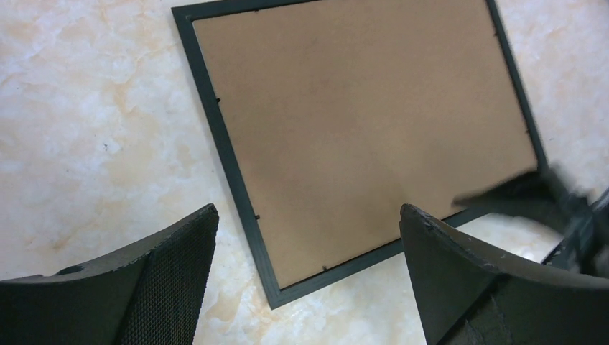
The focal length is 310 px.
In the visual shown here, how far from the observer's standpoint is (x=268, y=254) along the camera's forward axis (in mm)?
343

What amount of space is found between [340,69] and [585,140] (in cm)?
42.6

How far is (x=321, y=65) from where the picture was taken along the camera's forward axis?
0.38 m

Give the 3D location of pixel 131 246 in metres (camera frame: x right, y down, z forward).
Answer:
(-0.055, 0.023, 0.095)

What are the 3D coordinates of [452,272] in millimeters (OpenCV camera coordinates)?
(43, 30, 94)

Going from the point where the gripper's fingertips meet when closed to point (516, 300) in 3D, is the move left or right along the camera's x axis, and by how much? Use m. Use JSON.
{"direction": "right", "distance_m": 0.043}

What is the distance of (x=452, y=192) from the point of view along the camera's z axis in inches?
16.32

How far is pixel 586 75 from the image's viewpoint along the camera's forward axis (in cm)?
50.5

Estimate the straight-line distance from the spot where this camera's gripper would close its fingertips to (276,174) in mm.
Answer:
208

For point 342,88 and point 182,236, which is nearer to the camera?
point 182,236

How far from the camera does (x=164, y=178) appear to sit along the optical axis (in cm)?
32.3

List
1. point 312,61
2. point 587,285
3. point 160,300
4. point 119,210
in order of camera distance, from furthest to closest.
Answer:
point 312,61
point 119,210
point 160,300
point 587,285

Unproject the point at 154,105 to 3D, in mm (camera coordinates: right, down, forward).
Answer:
(-164, -71, 326)

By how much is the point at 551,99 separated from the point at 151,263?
0.59 m

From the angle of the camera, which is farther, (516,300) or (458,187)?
(458,187)

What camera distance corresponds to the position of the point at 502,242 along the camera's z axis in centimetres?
43.2

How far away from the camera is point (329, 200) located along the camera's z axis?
1.209 feet

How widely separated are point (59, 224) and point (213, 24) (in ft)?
0.85

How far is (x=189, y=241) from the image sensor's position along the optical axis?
0.367 feet

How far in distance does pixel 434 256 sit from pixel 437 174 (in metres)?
0.33

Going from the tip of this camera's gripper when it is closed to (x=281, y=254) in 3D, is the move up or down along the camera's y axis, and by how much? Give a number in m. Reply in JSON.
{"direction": "down", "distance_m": 0.072}

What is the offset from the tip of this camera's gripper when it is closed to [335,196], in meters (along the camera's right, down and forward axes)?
(0.030, 0.009, 0.221)

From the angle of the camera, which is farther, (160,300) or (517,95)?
(517,95)

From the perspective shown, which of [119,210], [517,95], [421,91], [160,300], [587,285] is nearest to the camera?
[587,285]

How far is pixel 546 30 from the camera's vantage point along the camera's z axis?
0.49 meters

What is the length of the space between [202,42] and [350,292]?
13.11 inches

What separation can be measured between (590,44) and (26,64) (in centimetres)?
78.2
